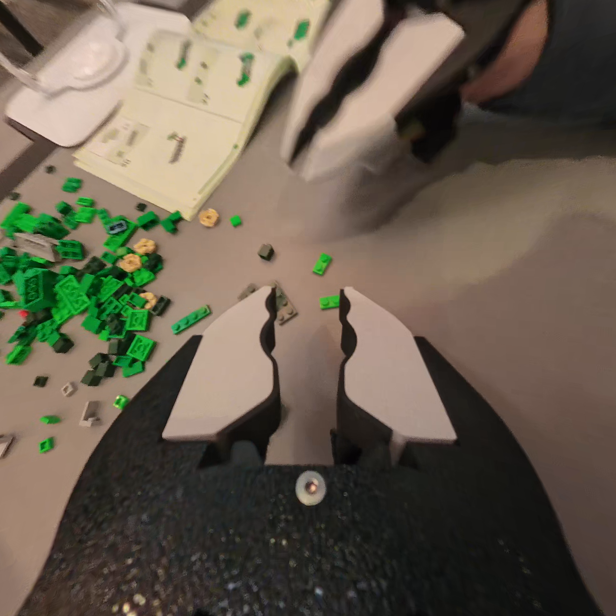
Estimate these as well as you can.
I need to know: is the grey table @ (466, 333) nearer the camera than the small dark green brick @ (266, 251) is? Yes
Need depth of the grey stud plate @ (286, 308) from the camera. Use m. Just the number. 0.19
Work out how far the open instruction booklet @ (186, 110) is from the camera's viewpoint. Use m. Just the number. 0.27
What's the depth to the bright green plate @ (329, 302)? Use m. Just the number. 0.18
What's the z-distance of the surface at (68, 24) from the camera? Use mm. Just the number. 1829
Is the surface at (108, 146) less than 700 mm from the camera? Yes
